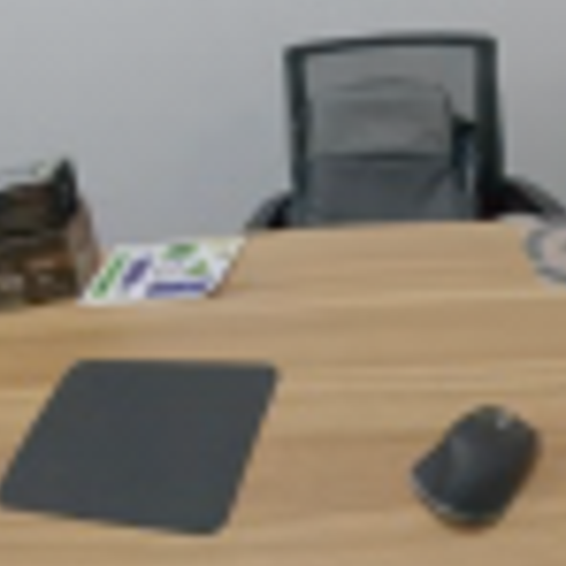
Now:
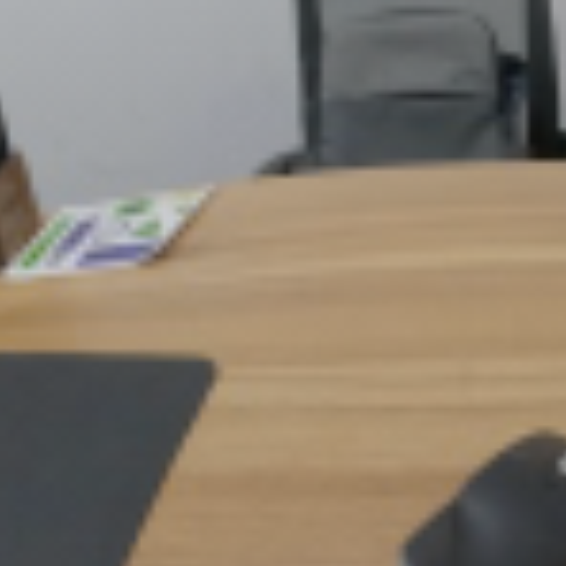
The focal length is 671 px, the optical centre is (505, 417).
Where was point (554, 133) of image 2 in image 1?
[498, 182]
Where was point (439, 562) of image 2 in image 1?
[434, 471]
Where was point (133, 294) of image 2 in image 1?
[200, 319]
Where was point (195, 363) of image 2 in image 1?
[262, 368]
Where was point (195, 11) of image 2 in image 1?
[182, 56]
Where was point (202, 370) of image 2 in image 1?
[268, 373]
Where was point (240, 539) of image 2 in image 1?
[312, 470]
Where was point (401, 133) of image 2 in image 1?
[375, 186]
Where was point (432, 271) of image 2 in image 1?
[415, 307]
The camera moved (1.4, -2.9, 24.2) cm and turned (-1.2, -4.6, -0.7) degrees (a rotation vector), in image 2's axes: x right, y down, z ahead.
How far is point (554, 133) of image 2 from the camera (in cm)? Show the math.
Same point in image 1: (498, 182)
Lens distortion: too large to triangulate
Estimated depth ≈ 103.9 cm
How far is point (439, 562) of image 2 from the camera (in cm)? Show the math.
Same point in image 1: (434, 471)
Lens distortion: small
Corrected for the turn = (434, 471) rotated by (1.2, 4.6, 0.7) degrees = (488, 456)
Disparity in y = 456 − 562 = -106 px
Pixels from centre = 456 − 417 = 39 px
Depth = (focal length × move down − pixels from centre × move ahead) ÷ disparity = (671 × (-2.9) − 39 × 24.2) ÷ (-106) = (-1945.9 − 943.8) ÷ (-106) = -2889.7 ÷ (-106) = 27.3 cm
